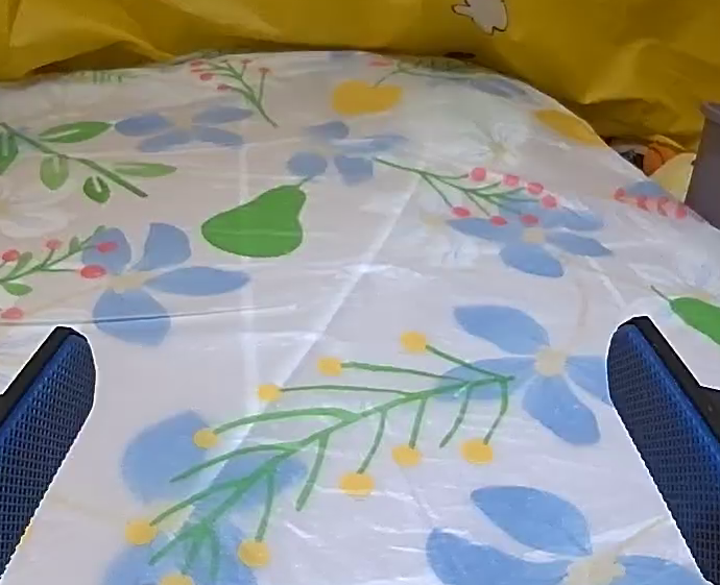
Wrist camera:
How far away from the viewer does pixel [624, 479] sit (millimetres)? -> 242 millimetres
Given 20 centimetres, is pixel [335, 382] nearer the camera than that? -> no
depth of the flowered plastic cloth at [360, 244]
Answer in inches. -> 14.5 inches
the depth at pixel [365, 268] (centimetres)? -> 34.9 centimetres
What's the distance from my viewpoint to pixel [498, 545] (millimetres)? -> 215 millimetres
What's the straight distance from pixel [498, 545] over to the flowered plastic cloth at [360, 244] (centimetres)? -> 20.1 centimetres
